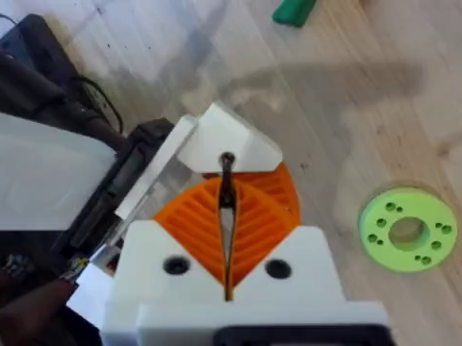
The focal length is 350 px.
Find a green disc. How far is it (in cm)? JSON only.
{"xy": [412, 251], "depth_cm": 35.9}
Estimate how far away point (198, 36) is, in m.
0.37
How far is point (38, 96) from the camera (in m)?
0.21
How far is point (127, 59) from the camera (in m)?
0.39
